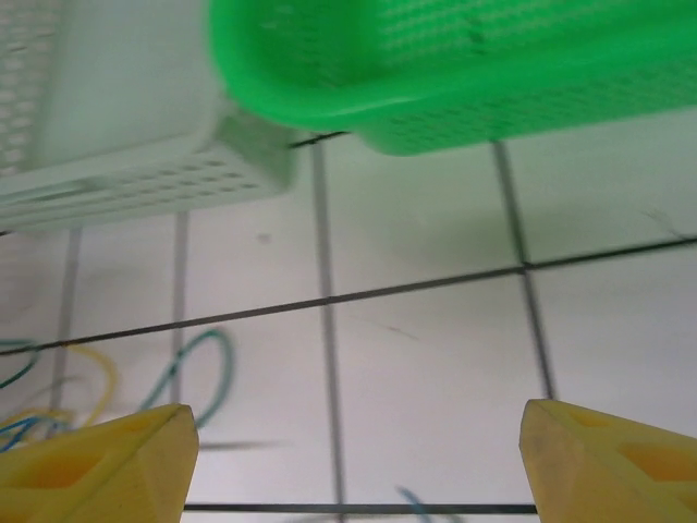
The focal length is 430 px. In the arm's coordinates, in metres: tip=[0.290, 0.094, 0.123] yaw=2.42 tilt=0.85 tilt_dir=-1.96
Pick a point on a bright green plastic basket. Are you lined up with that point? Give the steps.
Bright green plastic basket: at (415, 75)
Spot straight below the gripper: (446, 415)
Offset right in the image ≈ 0.016 m (measured parallel to the ground, though from here the point appears left of the landing spot)
Offset up in the image ≈ 0.101 m
Image right, in the arm's axes = (cos(yaw), sin(yaw)) = (cos(2.42), sin(2.42)) = (-0.751, 0.661)
Image up, in the arm's axes = (-sin(yaw), cos(yaw)) = (-0.661, -0.751)
Move = offset right × image right + offset up × image up = 0.016 × (-0.751, 0.661) + 0.101 × (-0.661, -0.751) = (-0.079, -0.065) m
Target = tip + move = (0.290, 0.094) + (-0.079, -0.065) = (0.211, 0.029) m
Distance to move = √((-0.079)² + (-0.065)²) = 0.102 m
Lined up (within 0.02 m)? 0.102 ≥ 0.02, so no
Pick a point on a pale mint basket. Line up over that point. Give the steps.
Pale mint basket: at (120, 128)
Spot straight below the gripper: (446, 415)
Offset right in the image ≈ -0.225 m
Offset up in the image ≈ 0.211 m
Image right, in the arm's axes = (cos(yaw), sin(yaw)) = (cos(2.42), sin(2.42)) = (-0.751, 0.661)
Image up, in the arm's axes = (-sin(yaw), cos(yaw)) = (-0.661, -0.751)
Move = offset right × image right + offset up × image up = -0.225 × (-0.751, 0.661) + 0.211 × (-0.661, -0.751) = (0.030, -0.307) m
Target = tip + move = (0.290, 0.094) + (0.030, -0.307) = (0.320, -0.213) m
Distance to move = √(0.030² + (-0.307)²) = 0.308 m
Lined up before the move (within 0.02 m)? 0.308 ≥ 0.02, so no
